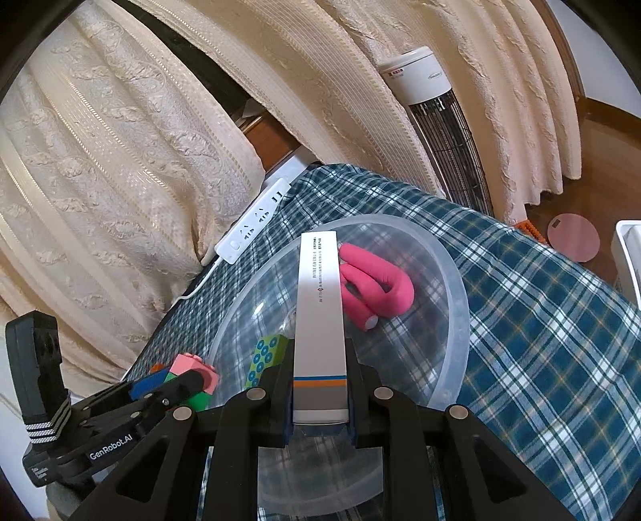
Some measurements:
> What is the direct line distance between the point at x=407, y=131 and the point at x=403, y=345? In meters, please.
~0.387 meters
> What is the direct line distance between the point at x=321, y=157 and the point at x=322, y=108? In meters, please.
~0.108 meters
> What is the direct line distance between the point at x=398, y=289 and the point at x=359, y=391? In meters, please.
~0.082 meters
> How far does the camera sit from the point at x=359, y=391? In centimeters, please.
~8.3 centimeters
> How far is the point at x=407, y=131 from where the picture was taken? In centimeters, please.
~36.0 centimeters
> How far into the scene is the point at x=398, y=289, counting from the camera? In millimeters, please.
~148 millimeters
